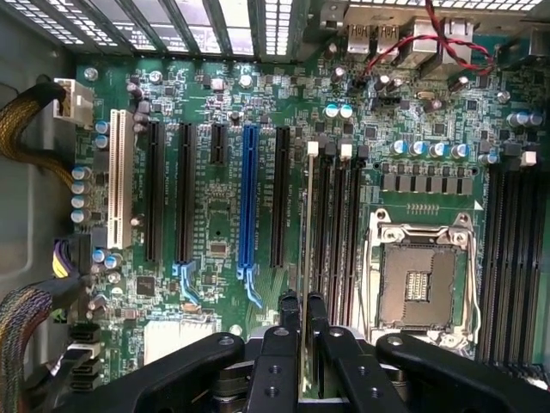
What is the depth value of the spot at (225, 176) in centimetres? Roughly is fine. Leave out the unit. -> 22
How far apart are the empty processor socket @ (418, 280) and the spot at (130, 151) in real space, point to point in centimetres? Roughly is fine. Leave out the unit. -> 21
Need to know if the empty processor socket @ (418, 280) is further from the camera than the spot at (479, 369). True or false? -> True.
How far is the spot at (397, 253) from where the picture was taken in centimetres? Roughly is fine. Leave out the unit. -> 22
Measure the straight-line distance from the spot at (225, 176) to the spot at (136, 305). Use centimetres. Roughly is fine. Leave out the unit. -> 11
